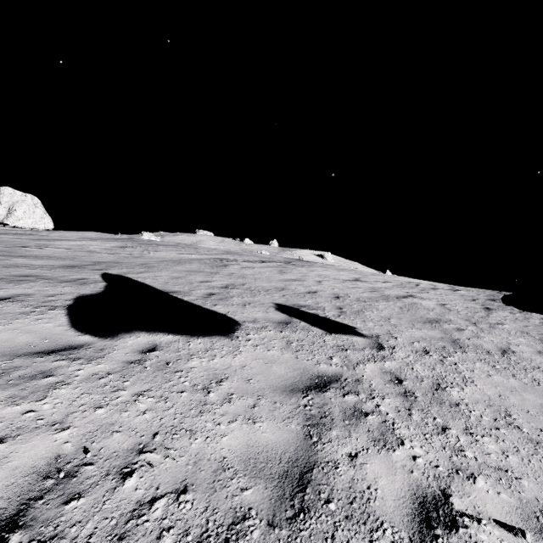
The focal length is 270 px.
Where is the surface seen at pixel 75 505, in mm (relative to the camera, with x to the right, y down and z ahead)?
(-1470, 1757, 2041)

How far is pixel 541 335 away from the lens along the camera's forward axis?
795 cm

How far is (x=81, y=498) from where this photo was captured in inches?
82.4

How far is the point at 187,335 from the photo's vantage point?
5234 millimetres

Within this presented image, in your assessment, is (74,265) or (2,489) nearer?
(2,489)

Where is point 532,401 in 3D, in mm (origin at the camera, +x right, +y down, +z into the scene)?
(4114, 2054, 4281)

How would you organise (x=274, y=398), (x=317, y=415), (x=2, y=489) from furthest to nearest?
(x=274, y=398), (x=317, y=415), (x=2, y=489)

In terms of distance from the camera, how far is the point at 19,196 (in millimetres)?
42250

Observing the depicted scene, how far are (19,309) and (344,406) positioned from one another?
643 cm

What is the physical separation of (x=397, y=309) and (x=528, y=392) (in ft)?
15.6

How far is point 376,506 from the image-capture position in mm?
2312

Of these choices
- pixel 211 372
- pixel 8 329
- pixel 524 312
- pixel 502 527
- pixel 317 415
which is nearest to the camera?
pixel 502 527

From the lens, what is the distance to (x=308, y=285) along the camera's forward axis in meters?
11.7

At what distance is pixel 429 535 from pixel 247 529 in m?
1.43

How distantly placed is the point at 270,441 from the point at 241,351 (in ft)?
6.78

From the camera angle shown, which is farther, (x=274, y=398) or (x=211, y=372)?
(x=211, y=372)

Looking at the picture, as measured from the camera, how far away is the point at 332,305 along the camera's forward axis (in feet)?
29.0

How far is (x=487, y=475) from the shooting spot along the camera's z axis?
2.77m

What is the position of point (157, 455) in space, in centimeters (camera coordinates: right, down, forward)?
(-107, 172, 255)

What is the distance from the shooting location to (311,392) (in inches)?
152

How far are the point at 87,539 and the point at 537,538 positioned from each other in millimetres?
3441

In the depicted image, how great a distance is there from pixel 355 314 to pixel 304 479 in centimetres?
610

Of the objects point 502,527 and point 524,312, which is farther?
point 524,312
